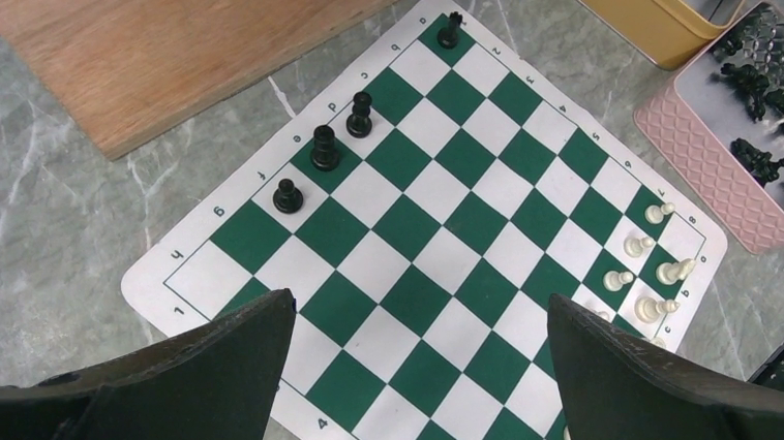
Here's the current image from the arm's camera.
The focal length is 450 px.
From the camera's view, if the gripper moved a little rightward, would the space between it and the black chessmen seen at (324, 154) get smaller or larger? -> larger
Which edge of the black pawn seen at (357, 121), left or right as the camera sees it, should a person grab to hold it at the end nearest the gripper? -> right
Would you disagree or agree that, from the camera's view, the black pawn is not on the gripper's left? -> disagree
